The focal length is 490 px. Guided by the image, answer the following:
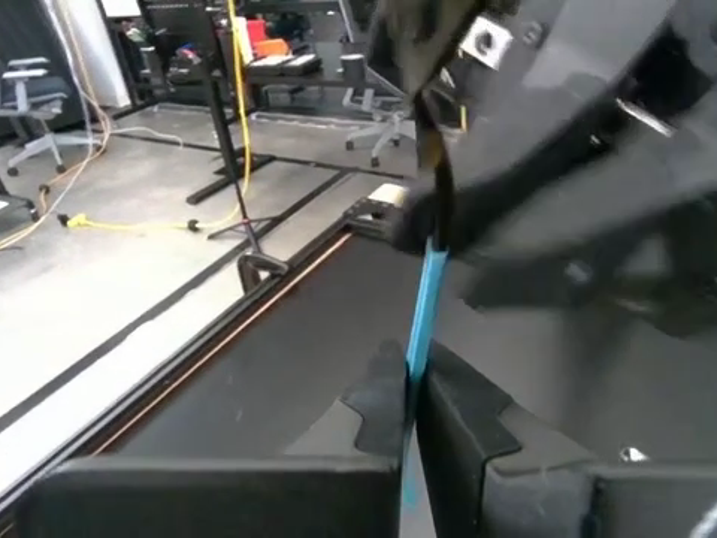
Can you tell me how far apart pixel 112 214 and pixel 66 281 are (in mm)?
748

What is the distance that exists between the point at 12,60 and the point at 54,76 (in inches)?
13.79

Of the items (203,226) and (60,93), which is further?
(60,93)

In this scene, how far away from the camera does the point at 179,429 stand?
0.464m

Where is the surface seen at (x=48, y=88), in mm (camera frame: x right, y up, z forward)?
(-2358, 1369, 3662)

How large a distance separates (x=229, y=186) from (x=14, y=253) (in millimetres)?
1329

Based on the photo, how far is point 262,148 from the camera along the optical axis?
3.793 metres

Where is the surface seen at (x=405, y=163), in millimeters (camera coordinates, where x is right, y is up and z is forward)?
(319, 712, 3285)

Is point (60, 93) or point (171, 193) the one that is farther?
point (60, 93)

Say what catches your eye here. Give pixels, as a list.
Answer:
- thin light blue plastic utensil (429,305)

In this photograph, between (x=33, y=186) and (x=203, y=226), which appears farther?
(x=33, y=186)

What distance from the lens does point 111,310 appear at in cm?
226.1

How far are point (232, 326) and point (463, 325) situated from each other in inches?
10.83

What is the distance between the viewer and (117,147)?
424.7cm

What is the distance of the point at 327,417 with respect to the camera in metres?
0.068

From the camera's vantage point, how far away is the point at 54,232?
2985mm

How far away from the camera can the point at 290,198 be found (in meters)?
3.028

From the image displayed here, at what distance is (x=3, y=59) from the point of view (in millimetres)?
3675
